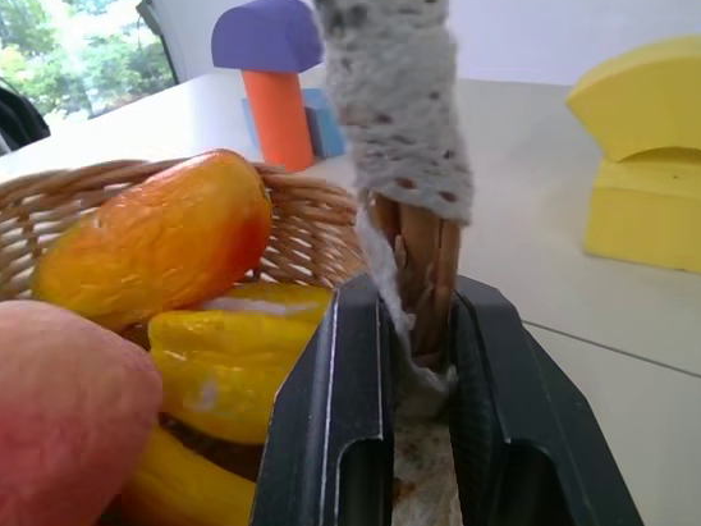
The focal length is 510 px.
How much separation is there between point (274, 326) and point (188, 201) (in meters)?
0.056

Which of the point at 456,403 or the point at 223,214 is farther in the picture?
the point at 223,214

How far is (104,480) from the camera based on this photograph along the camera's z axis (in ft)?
0.428

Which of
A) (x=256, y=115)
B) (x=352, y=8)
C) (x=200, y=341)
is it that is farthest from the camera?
(x=256, y=115)

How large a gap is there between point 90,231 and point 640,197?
273 mm

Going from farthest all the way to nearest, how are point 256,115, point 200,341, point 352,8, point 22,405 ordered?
point 256,115 → point 200,341 → point 22,405 → point 352,8

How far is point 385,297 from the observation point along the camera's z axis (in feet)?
0.235

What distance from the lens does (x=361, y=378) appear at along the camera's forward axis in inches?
2.48

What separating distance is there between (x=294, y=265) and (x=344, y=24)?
172mm

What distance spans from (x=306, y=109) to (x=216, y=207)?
0.287 meters

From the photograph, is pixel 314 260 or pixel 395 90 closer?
pixel 395 90

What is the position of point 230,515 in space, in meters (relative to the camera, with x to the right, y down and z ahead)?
(-0.037, 0.078, 0.155)

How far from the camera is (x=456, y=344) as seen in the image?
0.073 m

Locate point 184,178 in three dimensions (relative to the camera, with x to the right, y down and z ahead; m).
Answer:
(-0.062, -0.032, 0.191)

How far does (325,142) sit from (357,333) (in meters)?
0.422

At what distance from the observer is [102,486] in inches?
5.15

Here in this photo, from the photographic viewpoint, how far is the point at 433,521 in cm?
8.9

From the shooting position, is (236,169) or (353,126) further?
(236,169)

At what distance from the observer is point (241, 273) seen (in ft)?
0.664

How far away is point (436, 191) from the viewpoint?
6.7 centimetres

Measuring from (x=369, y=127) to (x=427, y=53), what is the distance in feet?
0.038

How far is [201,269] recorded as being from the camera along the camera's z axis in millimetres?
192

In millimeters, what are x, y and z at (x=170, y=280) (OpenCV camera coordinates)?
(-66, 7, 188)
